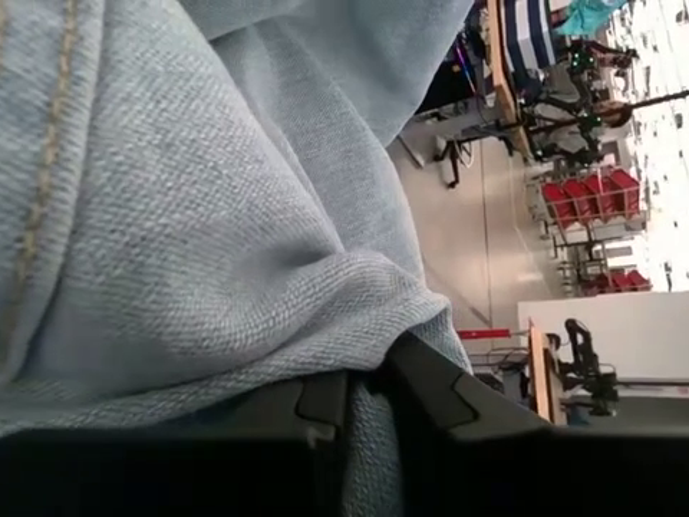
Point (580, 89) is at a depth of two hundred ninety-nine centimetres.
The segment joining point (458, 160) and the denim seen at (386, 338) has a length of four hundred thirty-four centimetres.
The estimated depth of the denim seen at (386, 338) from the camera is nine centimetres.
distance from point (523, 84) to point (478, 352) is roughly one hundred sixty-four centimetres
